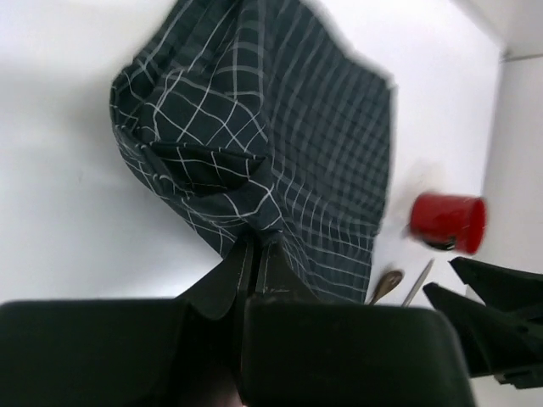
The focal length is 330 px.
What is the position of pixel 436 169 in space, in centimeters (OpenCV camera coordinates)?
(28.6, -6.5, 57.5)

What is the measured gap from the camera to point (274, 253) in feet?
0.387

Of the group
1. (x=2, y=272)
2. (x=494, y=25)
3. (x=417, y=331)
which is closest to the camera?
(x=417, y=331)

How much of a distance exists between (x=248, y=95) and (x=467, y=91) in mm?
563

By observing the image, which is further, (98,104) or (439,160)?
(439,160)

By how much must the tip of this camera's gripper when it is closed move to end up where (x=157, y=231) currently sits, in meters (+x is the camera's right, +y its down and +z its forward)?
(-0.085, 0.003, 0.116)

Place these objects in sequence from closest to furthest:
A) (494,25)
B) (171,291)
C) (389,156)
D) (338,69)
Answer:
1. (171,291)
2. (338,69)
3. (389,156)
4. (494,25)

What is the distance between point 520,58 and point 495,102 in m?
0.120

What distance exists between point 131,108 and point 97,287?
131 mm

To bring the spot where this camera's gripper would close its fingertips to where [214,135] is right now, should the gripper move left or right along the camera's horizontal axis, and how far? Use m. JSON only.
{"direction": "left", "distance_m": 0.030}

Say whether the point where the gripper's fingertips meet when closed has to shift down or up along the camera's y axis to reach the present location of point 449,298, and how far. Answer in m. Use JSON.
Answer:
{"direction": "down", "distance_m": 0.063}

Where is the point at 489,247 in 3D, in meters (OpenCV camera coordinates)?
(0.511, 0.095, 0.772)

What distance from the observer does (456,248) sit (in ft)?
1.570

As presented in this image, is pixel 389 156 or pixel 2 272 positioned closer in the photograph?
pixel 2 272

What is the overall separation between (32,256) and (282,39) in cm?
26.5

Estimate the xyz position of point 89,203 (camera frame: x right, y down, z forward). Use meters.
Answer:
(-0.127, -0.002, 0.230)

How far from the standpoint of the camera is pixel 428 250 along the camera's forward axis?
0.599 m

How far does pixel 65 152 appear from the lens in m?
0.217

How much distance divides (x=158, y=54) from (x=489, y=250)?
0.827 meters

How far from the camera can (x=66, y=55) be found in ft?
0.689

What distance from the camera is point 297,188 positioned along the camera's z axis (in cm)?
33.2

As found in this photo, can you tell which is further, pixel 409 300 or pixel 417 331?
pixel 409 300

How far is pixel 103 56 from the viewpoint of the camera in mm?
223

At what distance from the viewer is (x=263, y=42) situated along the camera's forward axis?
0.862 feet

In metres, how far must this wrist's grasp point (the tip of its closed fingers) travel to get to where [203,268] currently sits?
0.162

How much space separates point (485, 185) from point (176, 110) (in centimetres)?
80.3

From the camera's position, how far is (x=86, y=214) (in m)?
0.230
